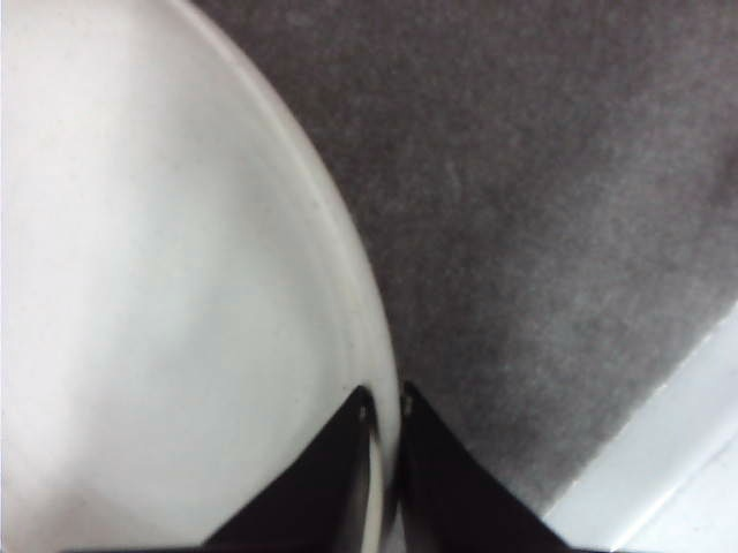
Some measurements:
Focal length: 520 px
### Report the depth value at the surface at x=157, y=403. Reply in plain English.
15cm.

### Guess how far the surface at x=567, y=484 is from the lens. Reply in plain English.
Around 13cm.

### please estimate depth for the surface at x=287, y=422
Reply in plain English.
The depth is 14cm.

### What's the 3D distance the surface at x=113, y=118 to the surface at x=50, y=327? Reply in plain English.
Around 7cm, point to point.

### How far is the surface at x=113, y=118 from me, looking through this camera? Reply in plain English.
Looks like 13cm.

